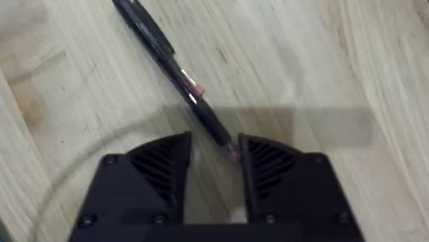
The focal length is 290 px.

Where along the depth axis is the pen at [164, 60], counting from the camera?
8.0 inches

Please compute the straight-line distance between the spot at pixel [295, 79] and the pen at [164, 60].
3.7 inches

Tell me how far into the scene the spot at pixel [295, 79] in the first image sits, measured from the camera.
8.4 inches

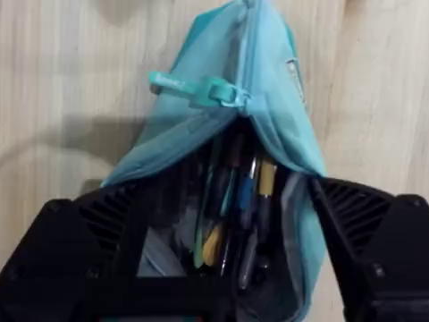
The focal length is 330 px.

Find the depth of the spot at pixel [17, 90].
9.2 inches

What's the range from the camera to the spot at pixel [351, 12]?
10.5 inches

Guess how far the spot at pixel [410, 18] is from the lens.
10.9 inches

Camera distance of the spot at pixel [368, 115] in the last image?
11.2 inches

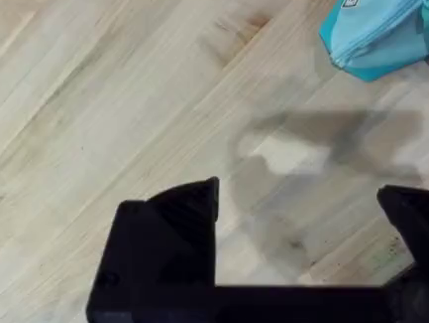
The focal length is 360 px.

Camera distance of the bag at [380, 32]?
12.0 inches

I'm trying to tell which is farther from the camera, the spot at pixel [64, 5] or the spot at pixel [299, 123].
the spot at pixel [64, 5]

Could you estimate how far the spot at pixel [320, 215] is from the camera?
15.5 inches

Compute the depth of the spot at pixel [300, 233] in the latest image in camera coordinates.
15.8 inches

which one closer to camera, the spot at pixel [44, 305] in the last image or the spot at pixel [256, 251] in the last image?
the spot at pixel [256, 251] in the last image

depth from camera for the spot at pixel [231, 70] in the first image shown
8.3 inches

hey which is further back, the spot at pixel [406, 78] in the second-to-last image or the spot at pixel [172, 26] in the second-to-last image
the spot at pixel [406, 78] in the second-to-last image

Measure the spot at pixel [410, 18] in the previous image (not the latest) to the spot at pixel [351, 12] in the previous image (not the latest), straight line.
2.3 inches

